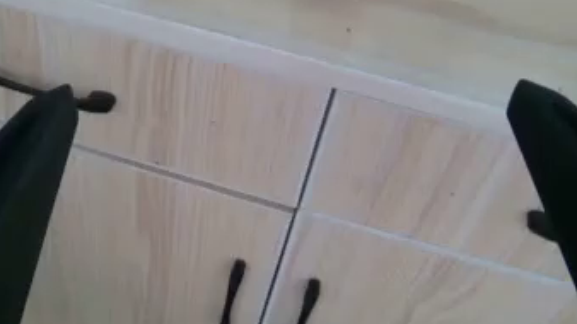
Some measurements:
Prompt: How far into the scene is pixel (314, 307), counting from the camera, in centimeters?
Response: Estimated at 59.2 cm.

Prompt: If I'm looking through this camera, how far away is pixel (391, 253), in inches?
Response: 19.7 in or so.

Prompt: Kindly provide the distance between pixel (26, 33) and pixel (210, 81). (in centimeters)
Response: 14.5 cm or so.

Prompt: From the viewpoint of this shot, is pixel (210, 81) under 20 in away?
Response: Yes.

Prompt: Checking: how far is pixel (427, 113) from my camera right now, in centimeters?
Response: About 38.8 cm.

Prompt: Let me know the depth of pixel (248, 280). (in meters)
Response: Roughly 0.577 m from the viewpoint.

